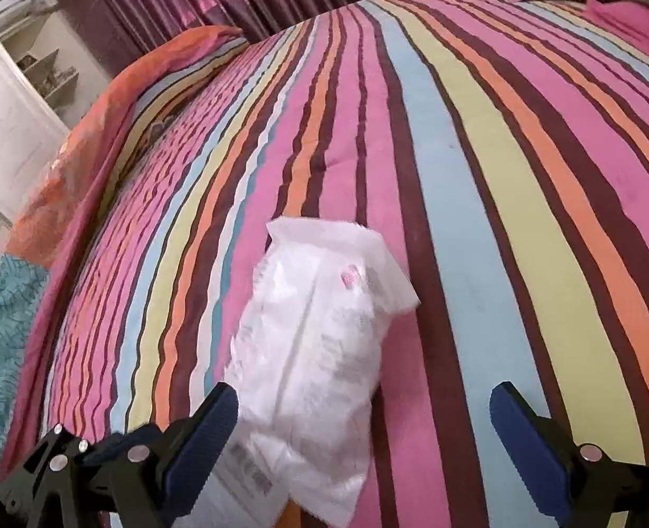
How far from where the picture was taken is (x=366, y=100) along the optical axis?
0.296m

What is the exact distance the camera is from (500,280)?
0.454ft

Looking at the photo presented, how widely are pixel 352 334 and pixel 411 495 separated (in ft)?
0.239

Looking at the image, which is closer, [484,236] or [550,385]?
[550,385]

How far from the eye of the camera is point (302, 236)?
159 millimetres

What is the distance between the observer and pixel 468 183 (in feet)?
0.591

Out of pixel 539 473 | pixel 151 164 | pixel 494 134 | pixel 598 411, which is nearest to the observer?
pixel 539 473

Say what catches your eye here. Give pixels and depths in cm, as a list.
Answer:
- crinkly white plastic packet (312, 372): 12.2 cm

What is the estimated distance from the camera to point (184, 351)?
21.1cm

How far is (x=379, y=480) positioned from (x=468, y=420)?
0.151 feet

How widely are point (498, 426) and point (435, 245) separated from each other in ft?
0.332

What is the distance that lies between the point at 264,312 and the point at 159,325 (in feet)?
0.496

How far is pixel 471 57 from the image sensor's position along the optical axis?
283 millimetres

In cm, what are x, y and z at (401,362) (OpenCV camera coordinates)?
(3.5, 4.5, 13.9)

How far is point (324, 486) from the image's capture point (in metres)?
0.114

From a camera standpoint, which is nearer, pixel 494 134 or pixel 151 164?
pixel 494 134

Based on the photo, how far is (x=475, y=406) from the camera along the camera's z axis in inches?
4.44

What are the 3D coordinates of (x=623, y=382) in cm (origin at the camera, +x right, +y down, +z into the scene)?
(12.4, 4.7, 8.4)
